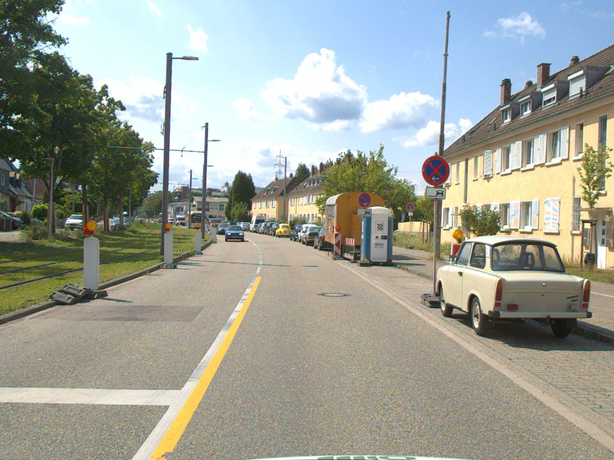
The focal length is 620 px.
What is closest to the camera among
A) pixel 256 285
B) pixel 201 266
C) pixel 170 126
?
pixel 256 285

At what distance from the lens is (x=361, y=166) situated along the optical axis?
248 feet

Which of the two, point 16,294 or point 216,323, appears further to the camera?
point 16,294

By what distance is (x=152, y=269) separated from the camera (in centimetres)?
2038

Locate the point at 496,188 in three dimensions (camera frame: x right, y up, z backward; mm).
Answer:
(10486, 2170, -33799)

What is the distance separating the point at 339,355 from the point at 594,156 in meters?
16.3

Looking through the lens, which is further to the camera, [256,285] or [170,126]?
[170,126]

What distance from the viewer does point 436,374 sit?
6.57 metres

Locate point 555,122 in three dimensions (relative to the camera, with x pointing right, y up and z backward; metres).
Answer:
(11.04, 4.55, -27.01)

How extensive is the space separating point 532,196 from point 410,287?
15707mm

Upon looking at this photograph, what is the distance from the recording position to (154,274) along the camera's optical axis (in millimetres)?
19209

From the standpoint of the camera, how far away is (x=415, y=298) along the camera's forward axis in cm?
1332

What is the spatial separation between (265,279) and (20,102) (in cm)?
2193

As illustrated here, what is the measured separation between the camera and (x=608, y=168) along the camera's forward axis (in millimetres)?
22760

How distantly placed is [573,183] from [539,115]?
17.9 feet

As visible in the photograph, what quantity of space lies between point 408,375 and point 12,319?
6554 mm

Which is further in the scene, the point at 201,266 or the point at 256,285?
the point at 201,266

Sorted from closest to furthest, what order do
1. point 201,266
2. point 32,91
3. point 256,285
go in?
point 256,285, point 201,266, point 32,91

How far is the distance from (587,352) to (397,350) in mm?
2422

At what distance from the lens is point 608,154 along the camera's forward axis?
797 inches

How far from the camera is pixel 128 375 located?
6444 mm

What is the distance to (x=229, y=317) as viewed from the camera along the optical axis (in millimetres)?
10644

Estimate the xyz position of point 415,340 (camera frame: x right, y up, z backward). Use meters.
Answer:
(1.51, -1.46, -8.55)
